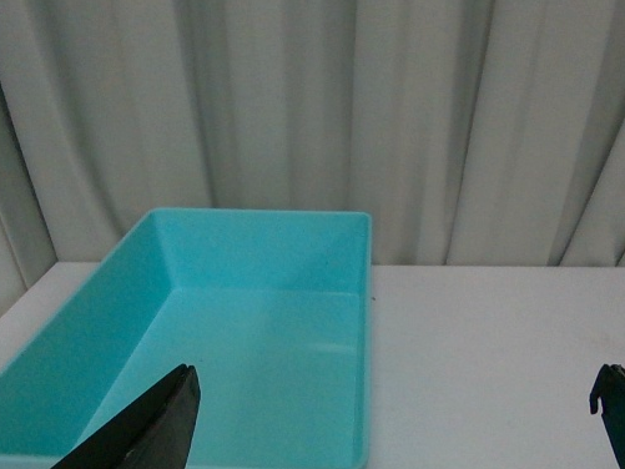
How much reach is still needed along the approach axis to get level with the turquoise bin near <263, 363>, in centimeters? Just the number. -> 28
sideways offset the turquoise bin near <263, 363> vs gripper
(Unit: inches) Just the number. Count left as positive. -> 3
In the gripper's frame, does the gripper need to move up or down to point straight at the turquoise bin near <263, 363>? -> down
